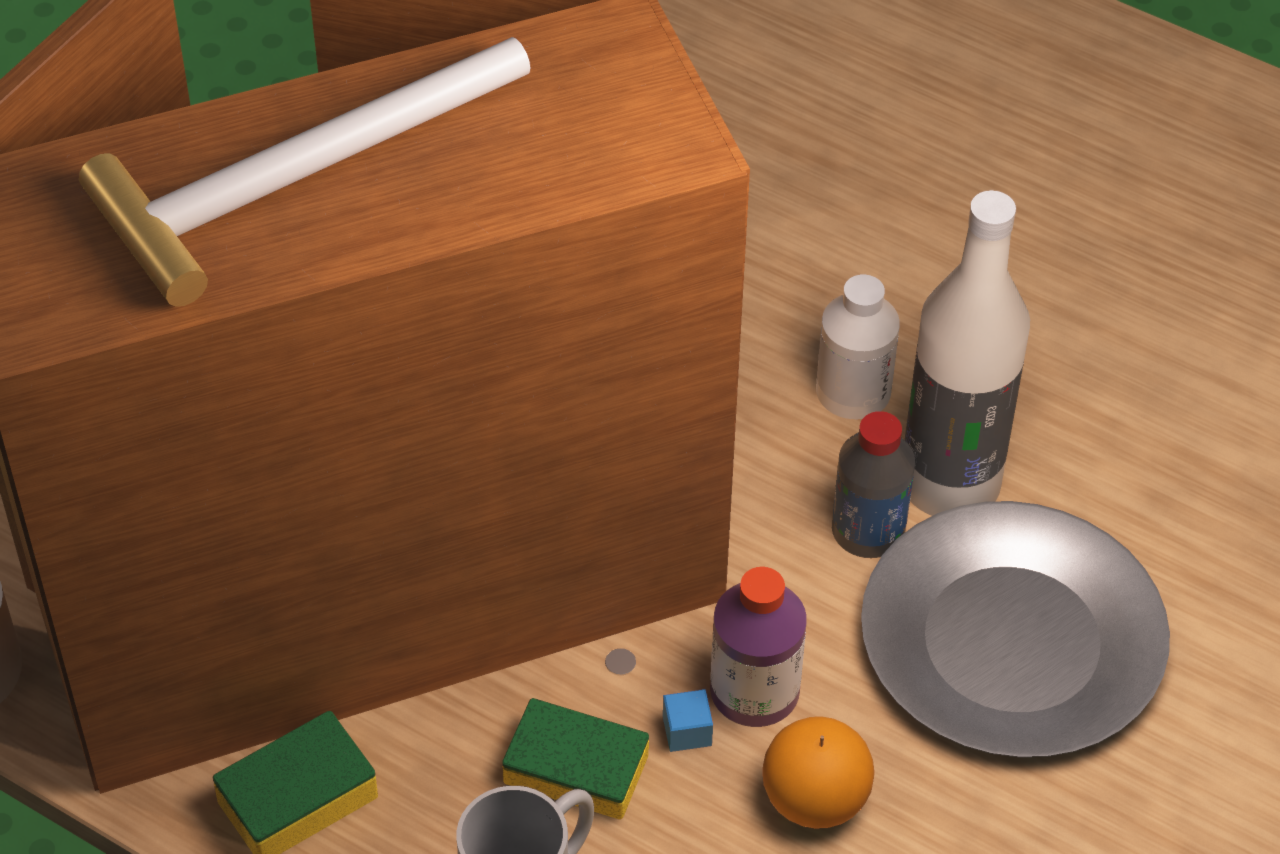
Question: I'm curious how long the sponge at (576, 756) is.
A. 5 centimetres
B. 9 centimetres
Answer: B.

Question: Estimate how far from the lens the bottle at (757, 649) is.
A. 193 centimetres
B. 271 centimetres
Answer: A.

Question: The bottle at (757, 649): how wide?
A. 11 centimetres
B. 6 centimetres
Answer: B.

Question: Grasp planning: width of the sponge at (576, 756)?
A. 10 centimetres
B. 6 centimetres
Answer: B.

